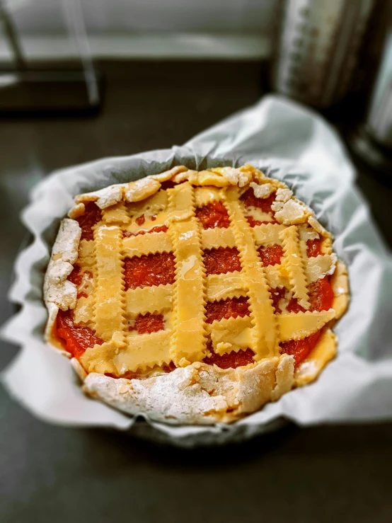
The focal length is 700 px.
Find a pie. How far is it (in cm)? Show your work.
Pixel: (194, 294)
Edges: (46, 296), (347, 291)
Size in the image = √((347 - 46)² + (296 - 291)²) = 301 px
Physical size ≈ 23.5 cm
Depth = focal length × physical size / size in the image = 700 × 23.5 / 301 = 54.7 cm
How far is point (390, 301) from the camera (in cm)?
60.7
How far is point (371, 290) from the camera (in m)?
0.587
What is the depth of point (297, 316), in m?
0.549
